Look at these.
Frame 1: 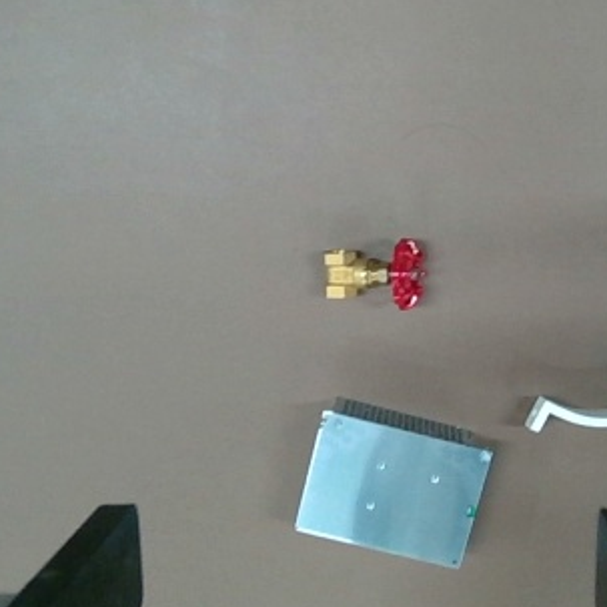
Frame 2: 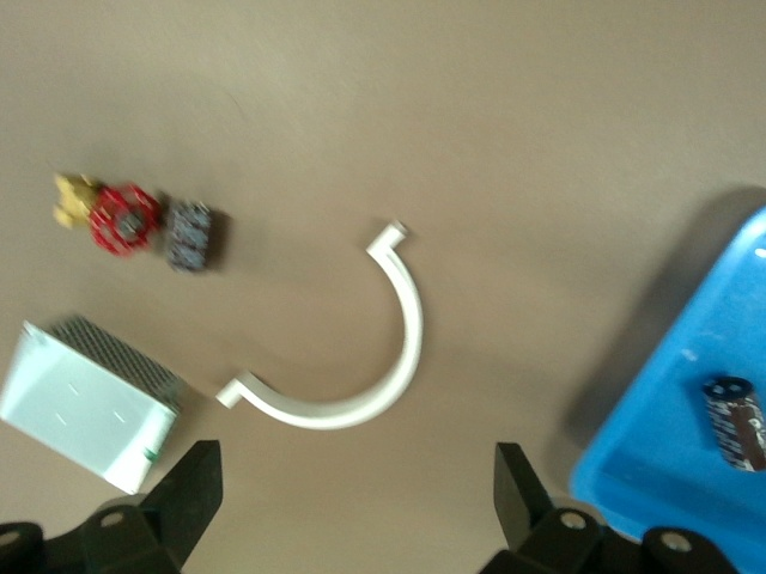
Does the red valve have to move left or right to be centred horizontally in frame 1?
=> left
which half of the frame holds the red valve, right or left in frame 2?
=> left
